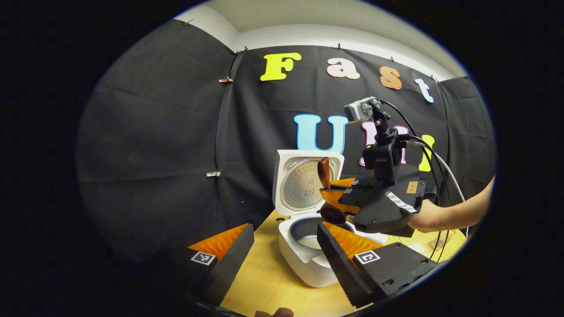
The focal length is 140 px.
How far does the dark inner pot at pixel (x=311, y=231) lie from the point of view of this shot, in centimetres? Looks like 44.9 centimetres.
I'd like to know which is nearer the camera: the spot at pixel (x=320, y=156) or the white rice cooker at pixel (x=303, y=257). It looks like the white rice cooker at pixel (x=303, y=257) is nearer.
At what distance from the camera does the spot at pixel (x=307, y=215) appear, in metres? About 0.474 metres from the camera.
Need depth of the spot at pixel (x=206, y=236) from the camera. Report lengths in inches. The depth is 28.6 inches.
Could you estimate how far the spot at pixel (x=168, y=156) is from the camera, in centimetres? Depth: 53.4 centimetres.
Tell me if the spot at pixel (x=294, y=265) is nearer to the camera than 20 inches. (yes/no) yes
